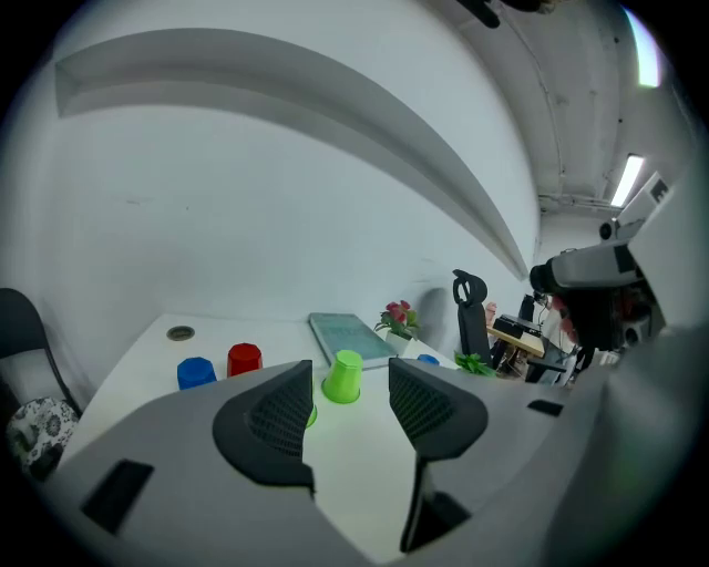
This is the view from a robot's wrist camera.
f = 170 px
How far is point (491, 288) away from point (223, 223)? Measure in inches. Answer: 79 in
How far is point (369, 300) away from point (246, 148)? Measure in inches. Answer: 25 in
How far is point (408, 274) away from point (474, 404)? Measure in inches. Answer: 28 in
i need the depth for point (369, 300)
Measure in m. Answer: 0.64 m
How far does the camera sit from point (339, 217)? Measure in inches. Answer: 20 in
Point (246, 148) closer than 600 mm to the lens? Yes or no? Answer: yes
